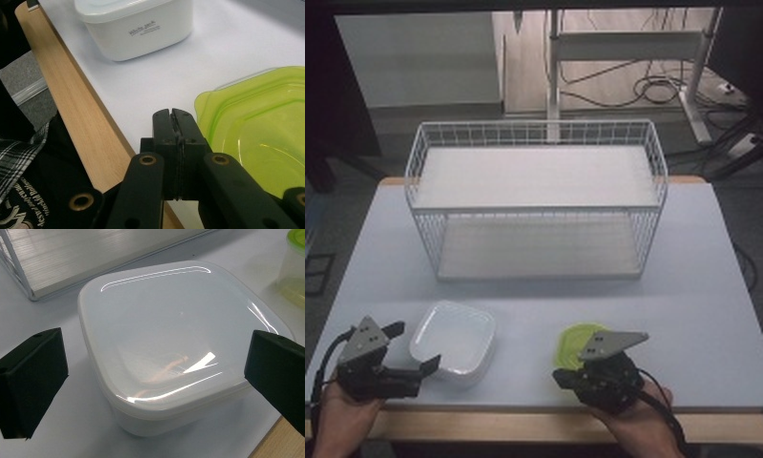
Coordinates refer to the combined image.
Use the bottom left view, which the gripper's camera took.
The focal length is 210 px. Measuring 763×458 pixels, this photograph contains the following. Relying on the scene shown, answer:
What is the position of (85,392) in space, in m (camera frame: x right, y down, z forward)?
(-0.054, 0.040, 0.164)

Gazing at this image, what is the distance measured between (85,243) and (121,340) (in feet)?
0.721

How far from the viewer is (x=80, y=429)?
0.147 metres

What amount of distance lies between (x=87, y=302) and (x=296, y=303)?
258 millimetres

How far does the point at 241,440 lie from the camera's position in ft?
0.506

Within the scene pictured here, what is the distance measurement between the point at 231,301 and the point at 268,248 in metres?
0.268

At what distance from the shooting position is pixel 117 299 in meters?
0.140

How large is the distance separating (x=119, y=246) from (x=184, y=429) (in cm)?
24.3

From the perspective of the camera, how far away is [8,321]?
20.0cm

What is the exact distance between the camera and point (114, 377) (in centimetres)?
10.6

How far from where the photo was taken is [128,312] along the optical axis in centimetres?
13.4

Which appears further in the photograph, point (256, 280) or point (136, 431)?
point (256, 280)

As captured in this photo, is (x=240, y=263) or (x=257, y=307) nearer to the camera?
(x=257, y=307)

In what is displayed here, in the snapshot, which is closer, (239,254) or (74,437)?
(74,437)

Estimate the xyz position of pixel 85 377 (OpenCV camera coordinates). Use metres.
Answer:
(-0.057, 0.029, 0.172)

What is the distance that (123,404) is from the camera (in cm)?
9.9

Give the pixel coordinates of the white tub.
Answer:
(168, 343)

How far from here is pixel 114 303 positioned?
13.7 cm
